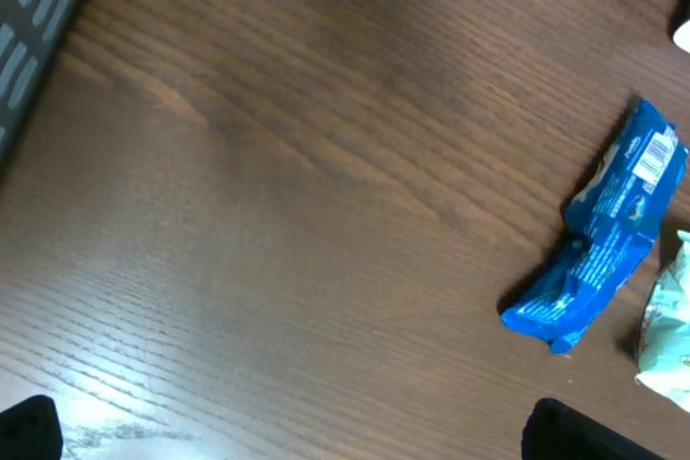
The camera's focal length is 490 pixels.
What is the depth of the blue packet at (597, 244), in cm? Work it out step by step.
Actual size ≈ 16.0 cm
Edges: (536, 335), (675, 132)
Size in pixels = sqrt((675 - 536)^2 + (335 - 132)^2) = 246 px
Distance = focal length * actual size / size in pixels = 490 * 16.0 / 246 = 31.9 cm
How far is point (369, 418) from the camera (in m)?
0.320
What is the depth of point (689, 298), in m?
0.329
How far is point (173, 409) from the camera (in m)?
0.297
